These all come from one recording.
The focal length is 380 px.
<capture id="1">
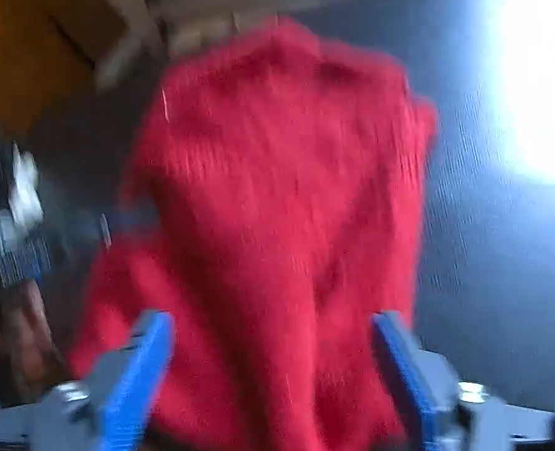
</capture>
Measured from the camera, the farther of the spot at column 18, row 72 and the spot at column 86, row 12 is the spot at column 86, row 12.
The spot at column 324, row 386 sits 7 inches from the camera.
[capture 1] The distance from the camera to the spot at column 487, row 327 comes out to 7 inches.
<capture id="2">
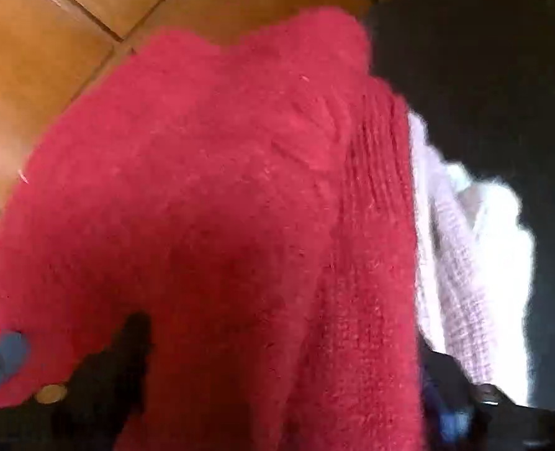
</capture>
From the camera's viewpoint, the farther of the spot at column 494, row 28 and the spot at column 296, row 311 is the spot at column 494, row 28.
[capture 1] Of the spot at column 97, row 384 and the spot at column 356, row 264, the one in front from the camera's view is the spot at column 97, row 384.
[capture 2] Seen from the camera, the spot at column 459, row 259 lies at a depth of 5 inches.
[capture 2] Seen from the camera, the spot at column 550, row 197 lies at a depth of 8 inches.
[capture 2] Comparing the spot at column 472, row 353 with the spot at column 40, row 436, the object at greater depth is the spot at column 472, row 353.
